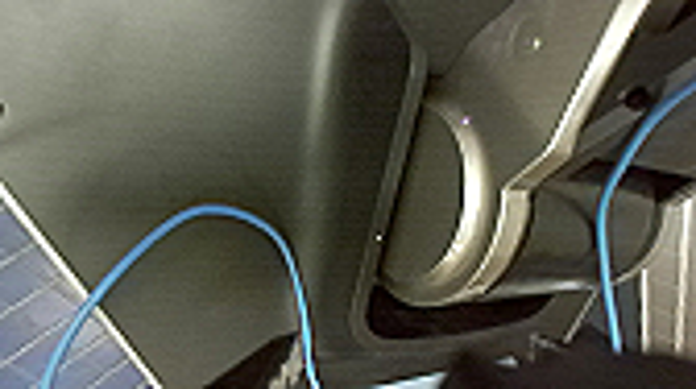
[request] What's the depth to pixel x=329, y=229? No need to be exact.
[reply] 223 mm, roughly.
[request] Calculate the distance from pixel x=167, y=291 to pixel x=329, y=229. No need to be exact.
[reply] Looks like 93 mm.
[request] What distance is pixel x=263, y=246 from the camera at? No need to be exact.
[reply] Approximately 214 mm.
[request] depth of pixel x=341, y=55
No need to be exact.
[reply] Its depth is about 208 mm.
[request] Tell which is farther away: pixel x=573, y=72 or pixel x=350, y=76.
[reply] Pixel x=350, y=76 lies farther out.
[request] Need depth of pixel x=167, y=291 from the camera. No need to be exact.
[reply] Depth: 190 mm.
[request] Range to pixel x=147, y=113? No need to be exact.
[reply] The depth is 173 mm.
